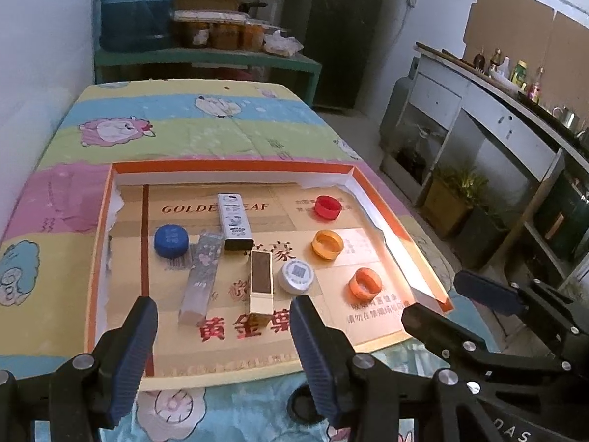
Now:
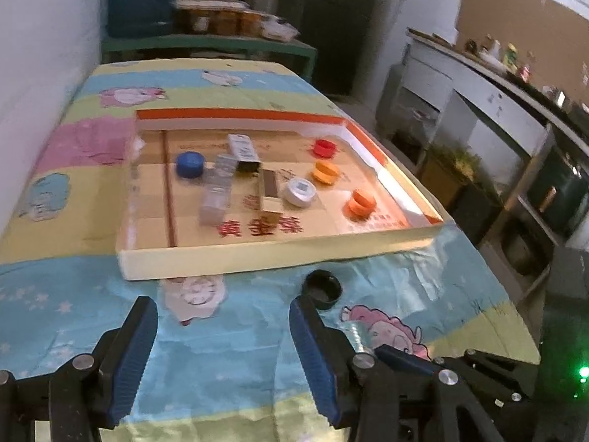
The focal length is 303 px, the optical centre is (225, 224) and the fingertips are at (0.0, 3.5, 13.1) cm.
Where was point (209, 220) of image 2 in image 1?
[190, 321]
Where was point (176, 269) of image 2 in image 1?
[151, 380]
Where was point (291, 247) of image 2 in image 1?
[279, 352]
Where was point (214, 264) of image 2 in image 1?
[193, 376]
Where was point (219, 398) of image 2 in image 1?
out of view
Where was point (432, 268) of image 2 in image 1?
[434, 359]
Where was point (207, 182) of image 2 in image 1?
[190, 266]
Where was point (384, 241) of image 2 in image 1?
[386, 333]
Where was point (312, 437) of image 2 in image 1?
out of view
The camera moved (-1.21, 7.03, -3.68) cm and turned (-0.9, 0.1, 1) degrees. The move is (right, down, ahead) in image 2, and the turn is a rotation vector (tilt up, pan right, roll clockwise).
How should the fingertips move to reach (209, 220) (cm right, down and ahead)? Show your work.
Same point in image 1: (190, 321)
Lens distortion: small
With the camera's turn undone = (190, 321) rotated by (0.9, -0.1, -1) degrees = (191, 316)
Shift in y = 316 − 220 = 96 px
Pixels from centre = 316 − 224 = 92 px
Depth = (focal length × move down − pixels from centre × move ahead) / shift = (303 × 7.03 − 92 × (-3.68)) / 96 = (2130.09 − (-338.56)) / 96 = 2468.65 / 96 = 25.7 cm
Right of the camera = (x − centre x) × depth / focal length = (209 − 225) × 25.7 / 303 = -1.4 cm
Down from the camera = (y − centre y) × depth / focal length = (220 − 224) × 25.7 / 303 = -0.3 cm
From the fingertips = (right, down, depth) − fingertips = (-1.4, -0.3, 25.7) − (0.0, 3.5, 13.1) = (-1.4, -3.8, 12.6) cm
Between the fingers? no
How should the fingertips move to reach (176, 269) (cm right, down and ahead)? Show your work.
Same point in image 1: (151, 380)
Lens distortion: too large to triangulate
Depth by eye ≈ 20.3 cm
Right of the camera = (x − centre x) × depth / focal length = (176 − 225) × 20.3 / 303 = -3.3 cm
Down from the camera = (y − centre y) × depth / focal length = (269 − 224) × 20.3 / 303 = 3.0 cm
From the fingertips = (right, down, depth) − fingertips = (-3.3, 3.0, 20.3) − (0.0, 3.5, 13.1) = (-3.3, -0.5, 7.2) cm
Between the fingers? no
